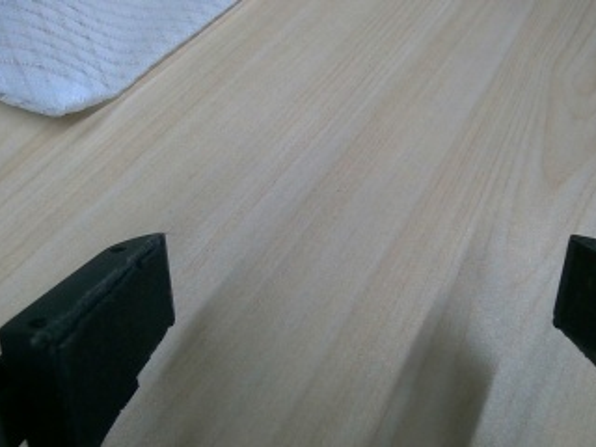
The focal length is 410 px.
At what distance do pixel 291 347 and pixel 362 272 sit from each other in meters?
0.03

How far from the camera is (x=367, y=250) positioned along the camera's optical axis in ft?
0.40

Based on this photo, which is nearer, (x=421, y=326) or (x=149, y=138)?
(x=421, y=326)

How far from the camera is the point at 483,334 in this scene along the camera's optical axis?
11.2cm

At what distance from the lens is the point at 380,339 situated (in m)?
0.11

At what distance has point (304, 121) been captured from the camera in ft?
0.47

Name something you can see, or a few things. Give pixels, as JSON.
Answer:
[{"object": "mesh bag", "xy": [54, 47]}]

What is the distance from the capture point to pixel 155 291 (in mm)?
81

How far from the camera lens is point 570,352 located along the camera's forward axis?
0.363ft

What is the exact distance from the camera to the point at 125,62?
14.8 centimetres

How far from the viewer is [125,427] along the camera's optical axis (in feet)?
0.33

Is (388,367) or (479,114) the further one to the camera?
(479,114)

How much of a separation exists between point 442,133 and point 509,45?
0.203ft

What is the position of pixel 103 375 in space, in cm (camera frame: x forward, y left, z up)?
(6.5, 3.0, -2.4)

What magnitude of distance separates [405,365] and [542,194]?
78mm

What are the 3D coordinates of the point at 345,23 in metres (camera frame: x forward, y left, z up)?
(0.166, -0.020, 0.083)

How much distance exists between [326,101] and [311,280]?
68 mm
